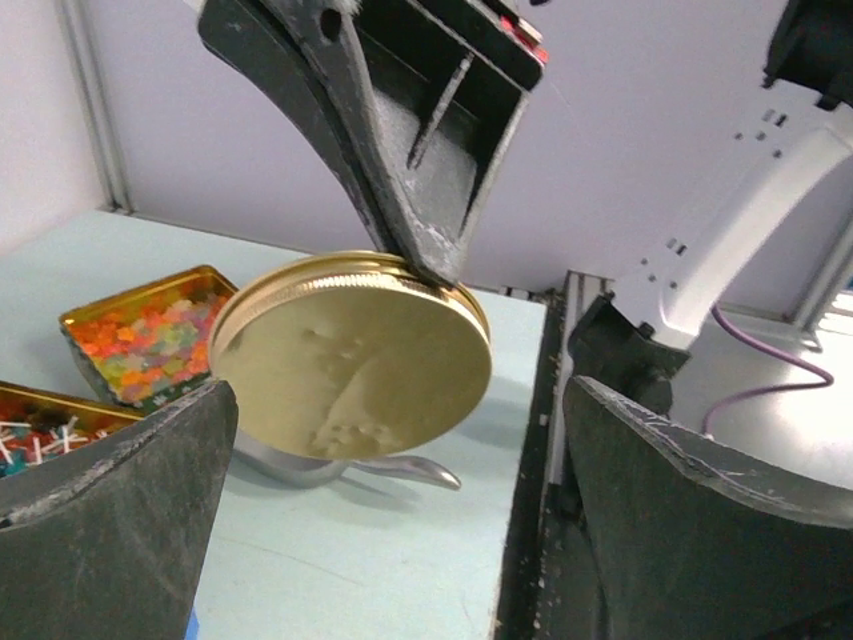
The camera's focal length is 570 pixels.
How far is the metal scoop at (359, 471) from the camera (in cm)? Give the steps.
Real span: about 19.0 cm
Edges: (241, 455), (460, 486)
Span in pixels = sqrt((460 - 241)^2 + (486 - 455)^2) = 221 px
Distance = focal length * real span / span in pixels = 570 * 19.0 / 221 = 49.0 cm
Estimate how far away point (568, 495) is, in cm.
49.3
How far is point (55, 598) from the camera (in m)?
0.07
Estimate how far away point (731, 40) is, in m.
0.60
